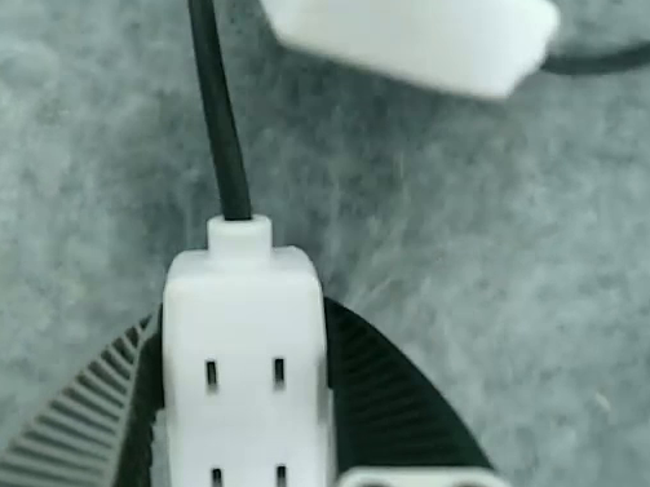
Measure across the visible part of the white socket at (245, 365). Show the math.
Physical size: about 2.9 cm
Endpoints: (163, 370), (325, 362)
Size in the image = sqrt((325 - 163)^2 + (370 - 362)^2) = 162 px
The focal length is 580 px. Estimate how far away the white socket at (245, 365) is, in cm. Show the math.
Distance = focal length * physical size / size in the image = 580 * 2.9 / 162 = 10.4 cm
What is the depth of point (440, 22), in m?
0.096
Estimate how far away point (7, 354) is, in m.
0.128
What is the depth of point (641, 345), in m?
0.153
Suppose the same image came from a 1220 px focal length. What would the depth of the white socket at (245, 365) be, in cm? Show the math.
Distance = focal length * physical size / size in the image = 1220 * 2.9 / 162 = 21.8 cm
